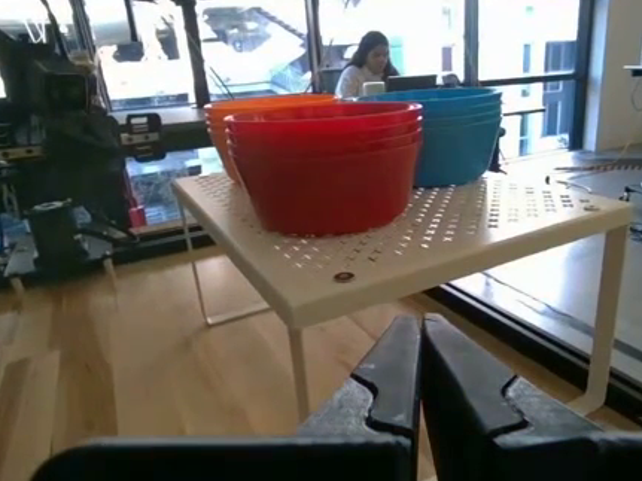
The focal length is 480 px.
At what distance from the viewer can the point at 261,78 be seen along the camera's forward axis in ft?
11.706

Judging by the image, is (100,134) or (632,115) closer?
(100,134)

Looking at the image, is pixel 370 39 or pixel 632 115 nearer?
pixel 370 39

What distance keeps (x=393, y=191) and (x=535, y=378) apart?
223 millimetres

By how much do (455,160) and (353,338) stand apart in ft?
0.662

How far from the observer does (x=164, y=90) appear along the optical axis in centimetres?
318.3

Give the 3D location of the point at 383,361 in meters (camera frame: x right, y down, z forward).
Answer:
(0.010, 0.020, 0.078)

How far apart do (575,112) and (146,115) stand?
200.73 inches

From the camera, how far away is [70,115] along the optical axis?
1.844 feet

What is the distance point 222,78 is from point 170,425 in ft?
11.233

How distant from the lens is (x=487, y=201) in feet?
1.017

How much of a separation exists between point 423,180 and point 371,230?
0.099 metres

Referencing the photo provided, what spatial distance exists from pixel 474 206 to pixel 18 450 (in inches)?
14.44

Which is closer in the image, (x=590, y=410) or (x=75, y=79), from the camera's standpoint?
(x=590, y=410)

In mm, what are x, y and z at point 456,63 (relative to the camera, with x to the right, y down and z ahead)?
(1163, -1514, 4050)

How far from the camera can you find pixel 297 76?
3.633 m

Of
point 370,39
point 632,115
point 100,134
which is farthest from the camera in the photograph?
point 632,115

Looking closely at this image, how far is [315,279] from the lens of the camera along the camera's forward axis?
220mm

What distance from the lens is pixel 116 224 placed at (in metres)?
0.762

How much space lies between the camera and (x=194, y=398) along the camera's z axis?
0.403 m

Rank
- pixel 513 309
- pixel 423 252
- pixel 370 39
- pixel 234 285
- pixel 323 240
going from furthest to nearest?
pixel 370 39 > pixel 234 285 > pixel 513 309 > pixel 323 240 > pixel 423 252

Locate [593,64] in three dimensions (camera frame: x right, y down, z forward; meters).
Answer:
(2.672, -1.730, 4.482)

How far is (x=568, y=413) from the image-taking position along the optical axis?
0.195 feet
